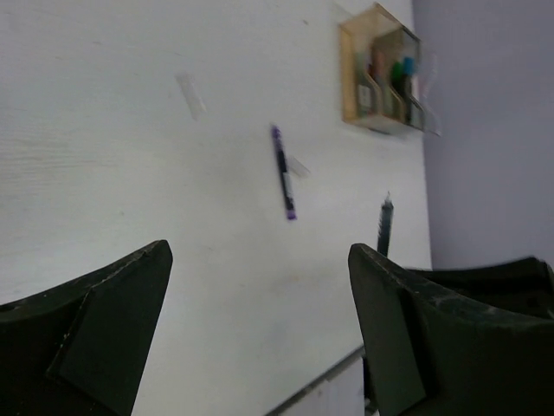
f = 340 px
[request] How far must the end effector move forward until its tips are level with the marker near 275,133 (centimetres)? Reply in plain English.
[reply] The axial distance from the jaws to the marker near 275,133 is 24.9 centimetres.
